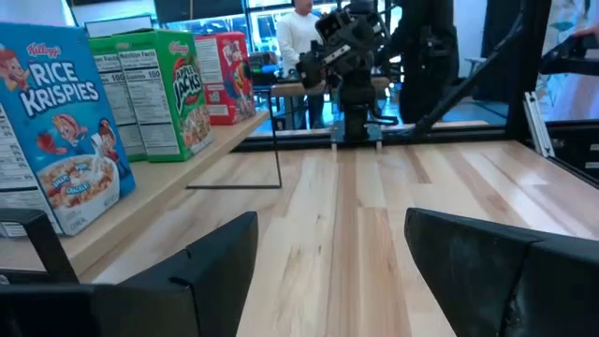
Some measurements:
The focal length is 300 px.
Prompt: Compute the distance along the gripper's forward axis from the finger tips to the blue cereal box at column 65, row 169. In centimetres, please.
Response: ~7.8 centimetres

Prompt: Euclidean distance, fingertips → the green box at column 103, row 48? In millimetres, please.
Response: ~286 millimetres

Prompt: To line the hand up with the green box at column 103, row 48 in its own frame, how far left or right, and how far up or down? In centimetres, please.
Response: left: 19.3 centimetres / up: 6.8 centimetres

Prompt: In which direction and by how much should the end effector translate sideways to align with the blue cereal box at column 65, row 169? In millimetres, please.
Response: left: 157 millimetres

